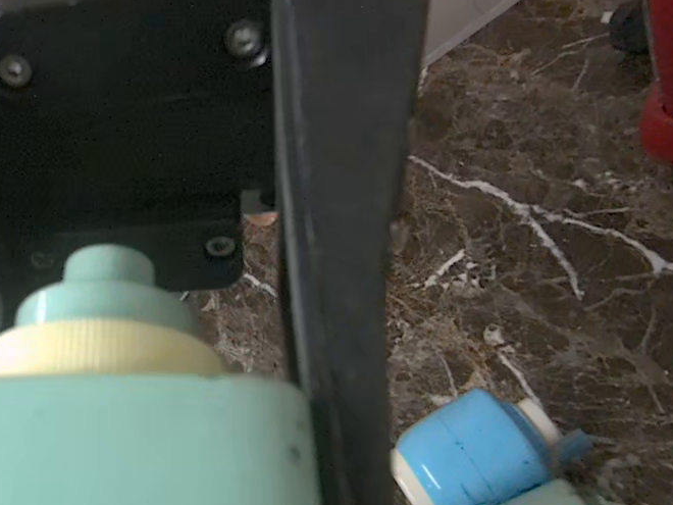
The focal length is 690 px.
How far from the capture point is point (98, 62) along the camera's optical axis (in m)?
0.115

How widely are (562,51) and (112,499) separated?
2.269 feet

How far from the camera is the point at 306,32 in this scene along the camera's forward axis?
0.105m

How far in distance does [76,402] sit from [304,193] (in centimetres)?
4.2

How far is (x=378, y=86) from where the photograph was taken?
0.104 m

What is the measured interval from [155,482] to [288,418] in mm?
15

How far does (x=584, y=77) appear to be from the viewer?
26.25 inches

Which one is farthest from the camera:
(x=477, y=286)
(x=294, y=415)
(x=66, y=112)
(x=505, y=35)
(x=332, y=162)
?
(x=505, y=35)

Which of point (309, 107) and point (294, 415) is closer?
point (294, 415)

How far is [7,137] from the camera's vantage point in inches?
4.70

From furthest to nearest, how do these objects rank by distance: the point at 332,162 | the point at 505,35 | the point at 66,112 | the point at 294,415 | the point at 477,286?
the point at 505,35, the point at 477,286, the point at 66,112, the point at 332,162, the point at 294,415

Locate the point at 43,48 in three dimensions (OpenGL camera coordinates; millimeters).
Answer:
(-49, 33, -110)

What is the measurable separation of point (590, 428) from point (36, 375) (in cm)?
44.5

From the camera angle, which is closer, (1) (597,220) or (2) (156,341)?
(2) (156,341)

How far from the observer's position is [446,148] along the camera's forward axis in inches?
26.56

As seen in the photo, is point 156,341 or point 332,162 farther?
point 332,162

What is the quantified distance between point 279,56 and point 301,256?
0.031m

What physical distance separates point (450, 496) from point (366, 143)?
12.53 inches

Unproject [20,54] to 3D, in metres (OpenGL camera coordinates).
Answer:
(-0.053, 0.032, -0.109)

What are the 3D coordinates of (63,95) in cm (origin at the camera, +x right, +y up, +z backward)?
(-4.8, 2.7, -11.7)

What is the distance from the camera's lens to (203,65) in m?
0.121

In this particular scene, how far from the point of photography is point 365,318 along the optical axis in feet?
0.296

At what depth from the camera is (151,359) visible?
0.246 ft
